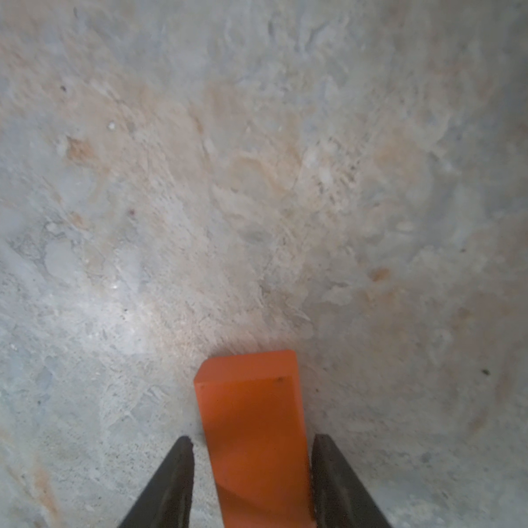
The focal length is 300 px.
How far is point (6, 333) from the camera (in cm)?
10.5
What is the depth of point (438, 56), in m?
0.07
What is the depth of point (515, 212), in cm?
8.0
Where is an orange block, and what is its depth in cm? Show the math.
Pixel: (246, 387)
Edges: (208, 449), (305, 437)
Apparent size = sqrt((305 - 208)^2 + (449 - 437)^2) = 98 px
Actual size: about 2.9 cm
Distance = focal length * actual size / apparent size = 300 * 2.9 / 98 = 8.9 cm
